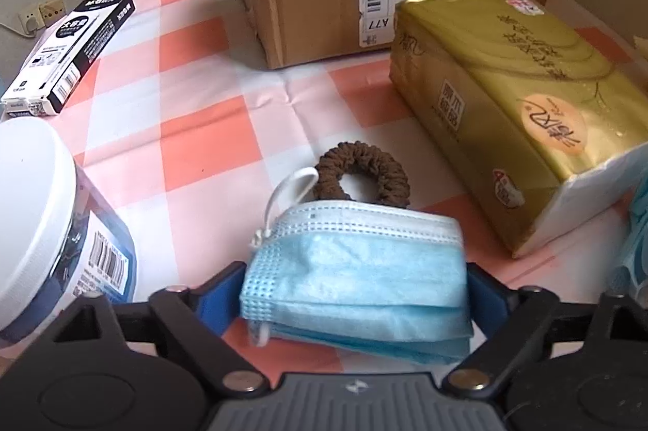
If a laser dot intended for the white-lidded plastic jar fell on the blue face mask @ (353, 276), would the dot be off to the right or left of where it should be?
Right
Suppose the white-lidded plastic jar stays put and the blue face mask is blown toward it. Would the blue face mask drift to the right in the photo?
No
